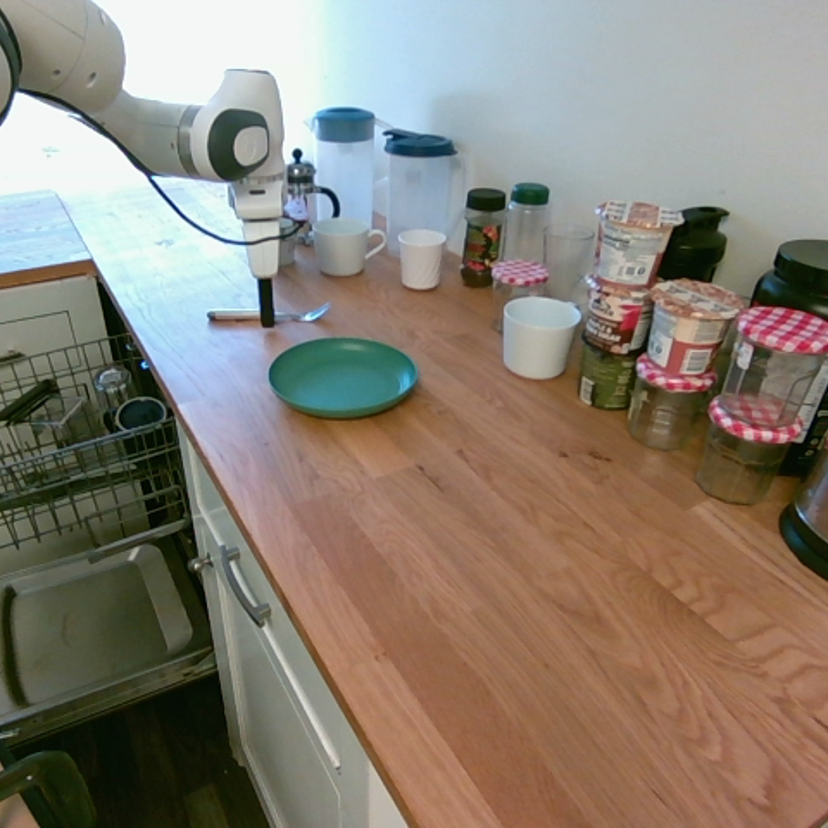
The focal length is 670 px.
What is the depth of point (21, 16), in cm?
53.7
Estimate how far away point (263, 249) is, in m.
0.900
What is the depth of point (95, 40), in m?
0.599
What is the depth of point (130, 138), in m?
0.827
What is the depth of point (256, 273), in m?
0.916
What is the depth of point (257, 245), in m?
0.898
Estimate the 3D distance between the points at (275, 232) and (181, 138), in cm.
16.1
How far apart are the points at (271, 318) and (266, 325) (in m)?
0.015
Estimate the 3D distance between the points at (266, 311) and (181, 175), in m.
0.228
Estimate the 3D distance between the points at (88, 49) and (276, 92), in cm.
32.5
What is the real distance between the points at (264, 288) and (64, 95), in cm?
39.6
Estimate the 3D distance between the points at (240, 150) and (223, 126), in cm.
3.5
